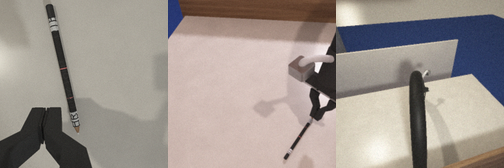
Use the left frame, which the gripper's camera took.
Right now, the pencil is 6.5 cm from the gripper tips.
